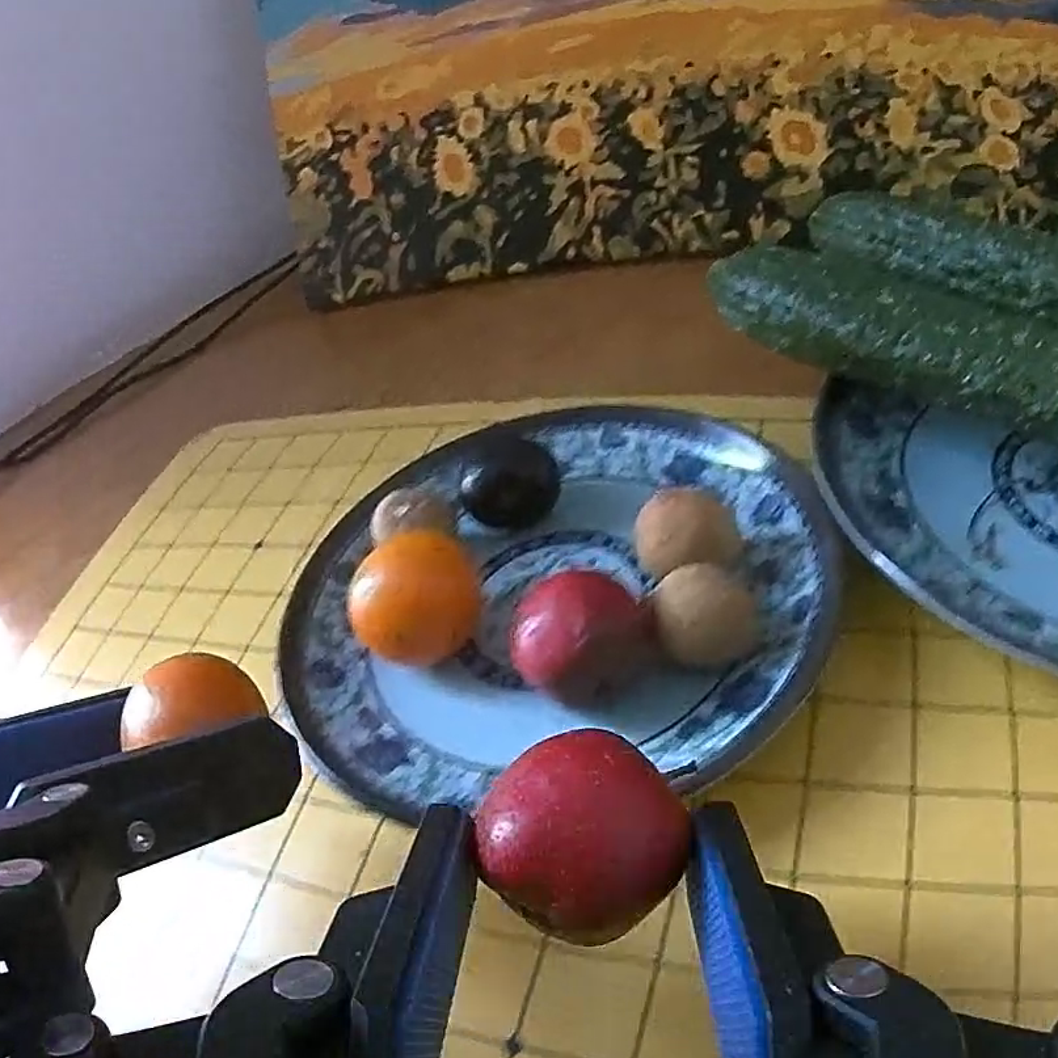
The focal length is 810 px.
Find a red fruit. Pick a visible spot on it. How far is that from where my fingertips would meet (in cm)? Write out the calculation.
Where the fingertips would meet: pixel (592, 840), depth ~ 12.9 cm
Red fruit: pixel (580, 829), depth ~ 10.5 cm
Ahead = object depth - fingertip depth = 10.5 - 12.9 = -2.4 cm
Right of the fingertips ~ -0.2 cm
Down from the fingertips ~ -0.8 cm
Total distance = sqrt(ahead**2 + right**2 + down**2) = sqrt((-2.4)**2 + (-0.2)**2 + (-0.8)**2) = 2.5 cm
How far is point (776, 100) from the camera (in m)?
0.319
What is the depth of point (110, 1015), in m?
0.155
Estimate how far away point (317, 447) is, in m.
0.307
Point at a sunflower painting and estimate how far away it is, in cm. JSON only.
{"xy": [580, 0], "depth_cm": 31.0}
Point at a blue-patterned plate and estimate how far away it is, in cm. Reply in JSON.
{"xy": [404, 741], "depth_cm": 19.1}
